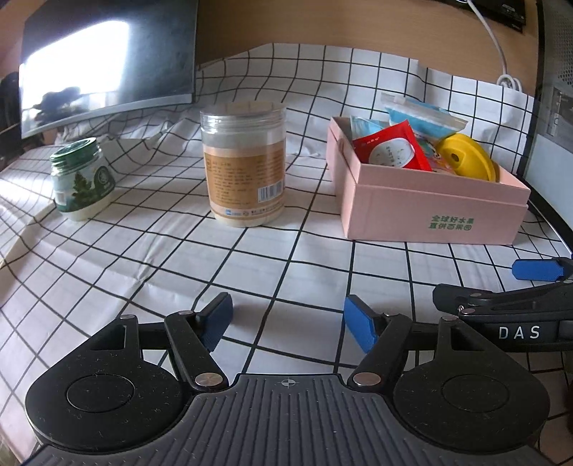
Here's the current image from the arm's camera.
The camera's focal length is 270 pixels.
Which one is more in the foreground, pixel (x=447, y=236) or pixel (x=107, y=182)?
Should be pixel (x=447, y=236).
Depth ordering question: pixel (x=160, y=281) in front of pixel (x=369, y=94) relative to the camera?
Yes.
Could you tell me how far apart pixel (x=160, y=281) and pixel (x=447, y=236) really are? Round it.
Somewhere around 0.24 metres.
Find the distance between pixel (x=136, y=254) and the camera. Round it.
Around 0.19 metres.
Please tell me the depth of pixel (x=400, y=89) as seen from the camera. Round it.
Pixel (x=400, y=89) sits about 0.32 metres away.
